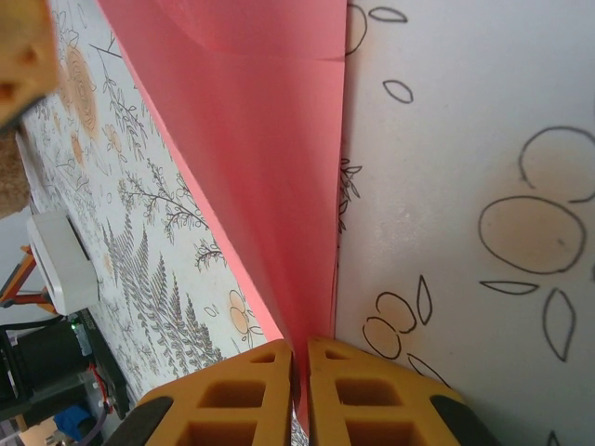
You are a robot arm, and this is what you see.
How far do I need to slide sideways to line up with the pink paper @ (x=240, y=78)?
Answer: 0.013 m left
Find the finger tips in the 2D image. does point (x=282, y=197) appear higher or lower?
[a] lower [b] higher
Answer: [b]
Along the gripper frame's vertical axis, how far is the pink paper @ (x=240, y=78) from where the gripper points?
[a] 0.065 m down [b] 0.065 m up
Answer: [b]
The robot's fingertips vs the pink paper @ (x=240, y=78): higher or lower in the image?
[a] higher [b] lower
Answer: [b]
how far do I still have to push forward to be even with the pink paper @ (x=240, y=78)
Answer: 0.014 m
